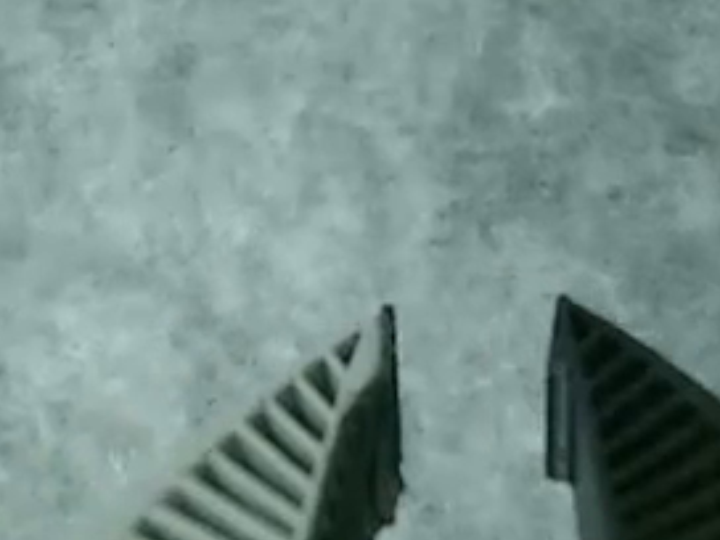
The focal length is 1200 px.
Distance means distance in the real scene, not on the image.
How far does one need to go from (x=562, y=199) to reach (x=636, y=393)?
1.19 inches

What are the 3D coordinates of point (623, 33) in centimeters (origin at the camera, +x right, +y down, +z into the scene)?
(2.9, -2.6, 13.0)

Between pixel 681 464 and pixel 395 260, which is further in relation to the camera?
pixel 395 260

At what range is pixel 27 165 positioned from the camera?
0.139m

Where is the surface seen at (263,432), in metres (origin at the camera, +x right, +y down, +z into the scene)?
(-0.008, 0.014, 0.109)

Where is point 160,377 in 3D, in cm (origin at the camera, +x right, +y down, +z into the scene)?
(-2.3, 1.2, 14.4)

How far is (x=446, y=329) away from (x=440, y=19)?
0.117 feet

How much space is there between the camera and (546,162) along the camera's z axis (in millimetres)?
134

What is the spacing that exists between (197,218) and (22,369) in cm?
2.7

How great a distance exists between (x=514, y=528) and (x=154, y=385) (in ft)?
0.150

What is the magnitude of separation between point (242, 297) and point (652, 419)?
0.052m

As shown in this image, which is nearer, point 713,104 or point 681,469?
point 681,469

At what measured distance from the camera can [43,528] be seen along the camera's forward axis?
15.1cm

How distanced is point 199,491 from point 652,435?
0.129 feet

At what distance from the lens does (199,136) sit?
0.136 meters

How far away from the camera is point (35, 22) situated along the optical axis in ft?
0.444

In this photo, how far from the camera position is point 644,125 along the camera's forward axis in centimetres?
13.2

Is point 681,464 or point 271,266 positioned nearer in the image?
point 681,464

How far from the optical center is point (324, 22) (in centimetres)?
13.3

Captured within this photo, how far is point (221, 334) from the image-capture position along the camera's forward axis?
14.2cm

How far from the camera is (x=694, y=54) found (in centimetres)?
13.0
